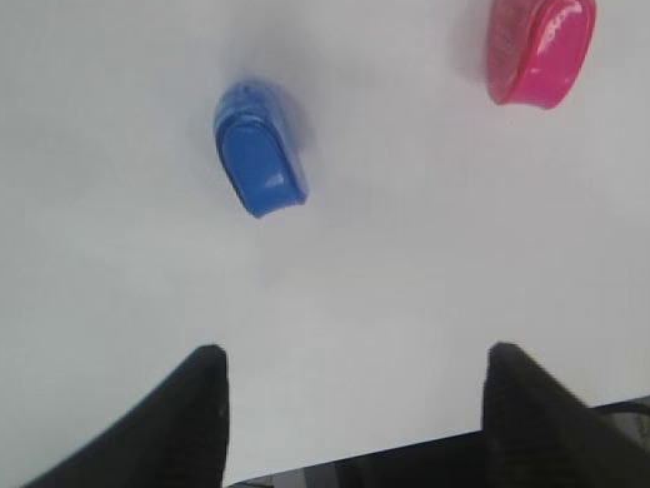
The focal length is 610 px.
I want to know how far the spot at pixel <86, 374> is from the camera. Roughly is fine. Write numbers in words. Twenty-five centimetres.
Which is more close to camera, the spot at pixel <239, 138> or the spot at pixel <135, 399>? The spot at pixel <239, 138>.
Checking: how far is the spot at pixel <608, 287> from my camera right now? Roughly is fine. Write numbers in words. Twenty-four centimetres.
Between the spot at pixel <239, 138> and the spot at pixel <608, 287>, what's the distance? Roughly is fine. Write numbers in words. Sixteen centimetres.
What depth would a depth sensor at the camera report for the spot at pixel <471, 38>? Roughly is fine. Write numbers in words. Twenty centimetres.
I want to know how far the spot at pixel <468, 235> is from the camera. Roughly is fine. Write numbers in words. Twenty-three centimetres.
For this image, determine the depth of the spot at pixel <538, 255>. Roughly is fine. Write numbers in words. Twenty-three centimetres.
